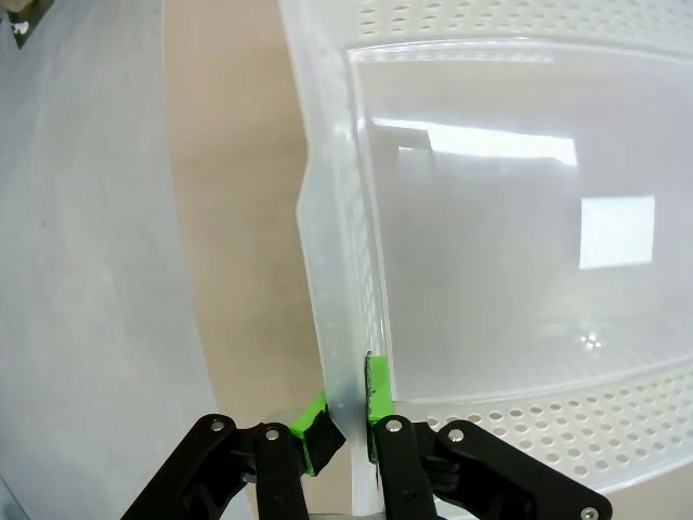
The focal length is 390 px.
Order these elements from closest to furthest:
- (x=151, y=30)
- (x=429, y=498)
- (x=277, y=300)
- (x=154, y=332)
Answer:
(x=429, y=498) < (x=277, y=300) < (x=151, y=30) < (x=154, y=332)

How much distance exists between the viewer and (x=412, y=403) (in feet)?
0.68

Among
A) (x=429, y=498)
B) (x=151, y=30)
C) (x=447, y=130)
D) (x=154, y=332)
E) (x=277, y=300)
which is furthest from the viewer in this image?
(x=154, y=332)

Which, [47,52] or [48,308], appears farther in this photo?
[48,308]

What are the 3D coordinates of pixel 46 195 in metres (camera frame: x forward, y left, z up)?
(1.191, 1.164, 0.271)

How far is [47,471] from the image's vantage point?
162.6cm

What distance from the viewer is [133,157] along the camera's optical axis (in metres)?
1.11

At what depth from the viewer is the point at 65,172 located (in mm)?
1158

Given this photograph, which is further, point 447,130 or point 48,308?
point 48,308

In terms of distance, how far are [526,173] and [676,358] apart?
16.0 cm

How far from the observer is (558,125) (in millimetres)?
166

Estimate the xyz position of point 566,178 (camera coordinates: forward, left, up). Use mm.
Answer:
(172, -111, 44)

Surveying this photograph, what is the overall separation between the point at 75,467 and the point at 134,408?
0.81 m

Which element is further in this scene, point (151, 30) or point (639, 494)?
point (151, 30)

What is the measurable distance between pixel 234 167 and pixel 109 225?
1.24 meters

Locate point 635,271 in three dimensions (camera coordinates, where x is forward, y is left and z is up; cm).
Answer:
(17.6, -16.0, -0.3)

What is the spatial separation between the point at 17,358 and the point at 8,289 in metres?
0.37

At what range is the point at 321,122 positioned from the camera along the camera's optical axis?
164 millimetres

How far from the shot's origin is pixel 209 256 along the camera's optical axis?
8.19 inches

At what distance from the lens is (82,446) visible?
1.48 m

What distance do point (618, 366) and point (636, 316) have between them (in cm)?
3.3

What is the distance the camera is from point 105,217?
1.17 m

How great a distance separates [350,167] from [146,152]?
1.16 meters
